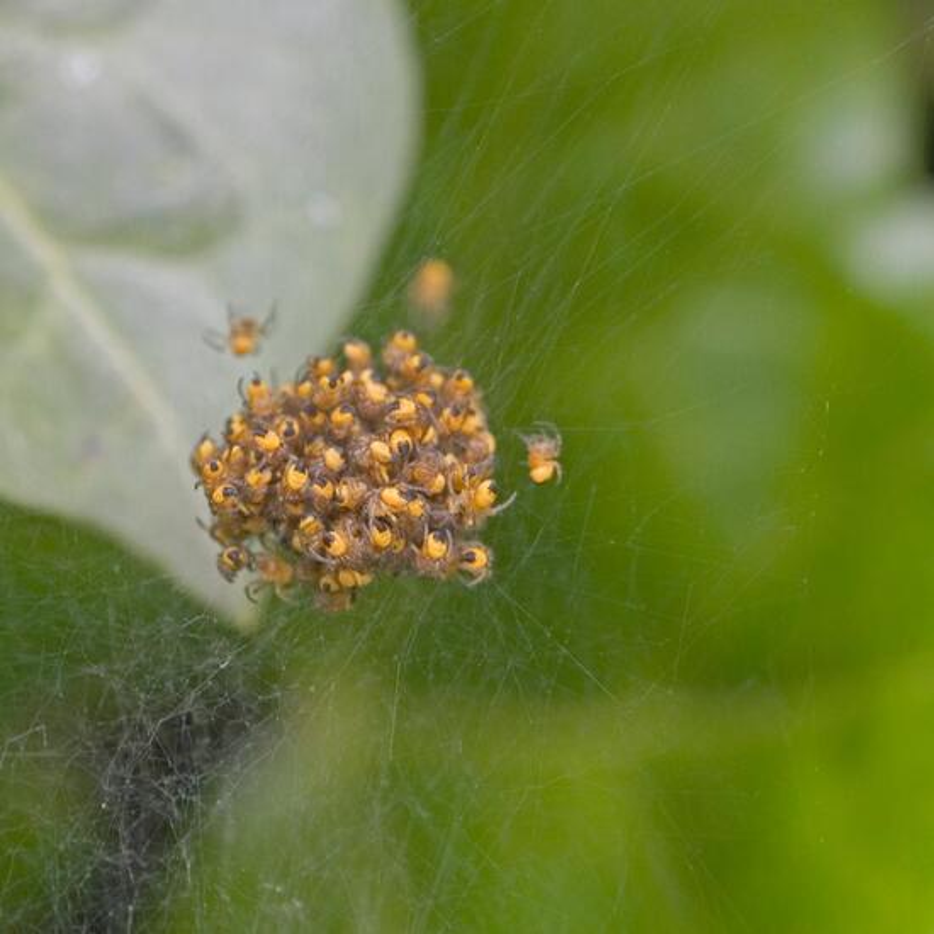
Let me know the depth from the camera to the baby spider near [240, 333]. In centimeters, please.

about 10.0 cm

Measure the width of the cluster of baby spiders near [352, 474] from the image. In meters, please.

about 0.013 m

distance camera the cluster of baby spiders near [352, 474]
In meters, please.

about 0.088 m

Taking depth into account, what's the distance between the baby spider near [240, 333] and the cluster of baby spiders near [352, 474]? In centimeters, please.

about 1.5 cm

